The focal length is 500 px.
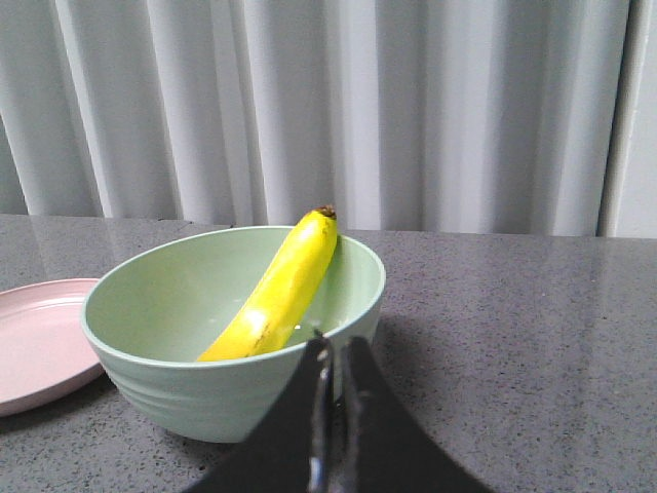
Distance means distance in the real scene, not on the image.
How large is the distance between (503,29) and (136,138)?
0.54 meters

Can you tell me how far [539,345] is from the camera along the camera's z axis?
415 mm

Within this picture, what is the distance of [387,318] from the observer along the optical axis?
18.31 inches

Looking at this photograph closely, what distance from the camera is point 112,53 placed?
0.72m

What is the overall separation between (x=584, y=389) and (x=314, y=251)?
0.713 ft

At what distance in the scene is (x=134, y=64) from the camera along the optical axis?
2.379 feet

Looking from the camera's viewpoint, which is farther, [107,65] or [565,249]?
[107,65]

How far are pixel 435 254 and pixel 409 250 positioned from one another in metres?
0.03

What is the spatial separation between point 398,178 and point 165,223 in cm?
34.6

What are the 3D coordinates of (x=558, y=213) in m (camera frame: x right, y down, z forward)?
(0.285, -0.029, 0.637)

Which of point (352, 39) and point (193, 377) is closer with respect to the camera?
point (193, 377)

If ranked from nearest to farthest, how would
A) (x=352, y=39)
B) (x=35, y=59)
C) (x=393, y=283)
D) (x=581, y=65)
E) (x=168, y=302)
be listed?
(x=168, y=302), (x=393, y=283), (x=581, y=65), (x=352, y=39), (x=35, y=59)

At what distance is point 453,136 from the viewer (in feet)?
2.12

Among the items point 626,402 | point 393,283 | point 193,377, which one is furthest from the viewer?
point 393,283

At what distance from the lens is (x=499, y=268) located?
1.819 feet

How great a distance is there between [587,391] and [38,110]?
2.715ft

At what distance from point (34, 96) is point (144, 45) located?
216 millimetres

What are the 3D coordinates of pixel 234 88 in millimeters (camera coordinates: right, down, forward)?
(-136, -204, 699)

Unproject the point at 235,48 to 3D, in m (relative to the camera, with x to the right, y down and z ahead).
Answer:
(-0.130, -0.250, 0.676)

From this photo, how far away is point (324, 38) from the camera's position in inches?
25.61

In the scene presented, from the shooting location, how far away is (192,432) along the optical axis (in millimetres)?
286

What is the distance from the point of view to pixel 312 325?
40.9cm

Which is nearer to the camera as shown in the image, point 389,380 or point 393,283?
point 389,380
